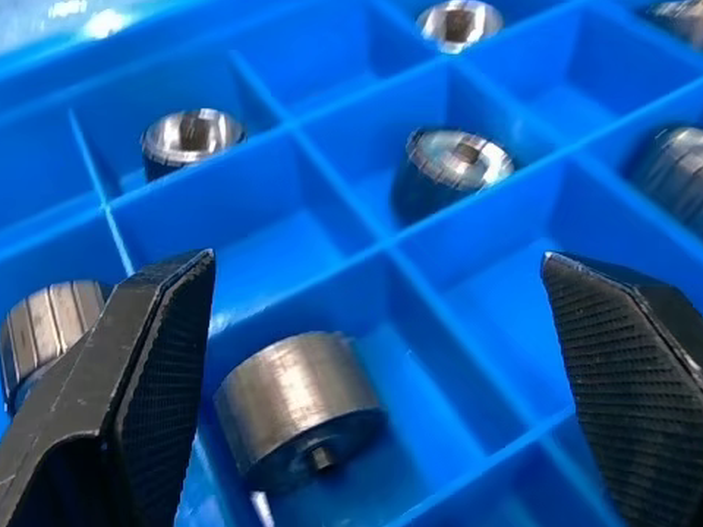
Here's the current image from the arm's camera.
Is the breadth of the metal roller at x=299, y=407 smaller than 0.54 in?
No.
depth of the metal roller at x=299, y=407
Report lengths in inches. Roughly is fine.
The metal roller at x=299, y=407 lies at roughly 5 in from the camera.
